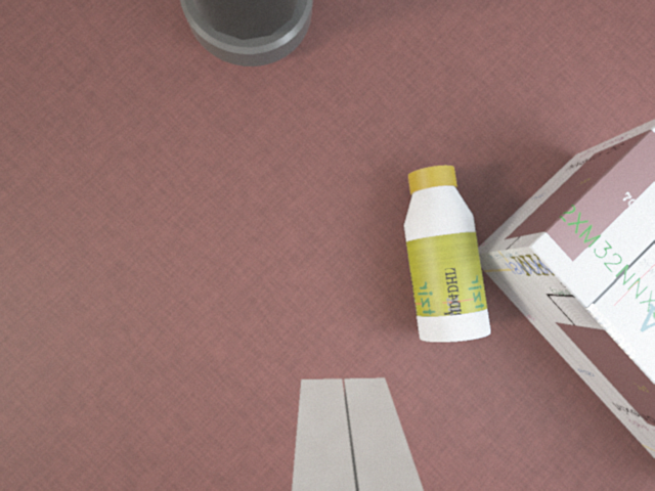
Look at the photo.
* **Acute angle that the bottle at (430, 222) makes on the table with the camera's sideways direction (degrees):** 83
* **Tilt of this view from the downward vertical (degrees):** 6
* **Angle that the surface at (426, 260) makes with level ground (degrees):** 48
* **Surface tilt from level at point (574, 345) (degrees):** 90
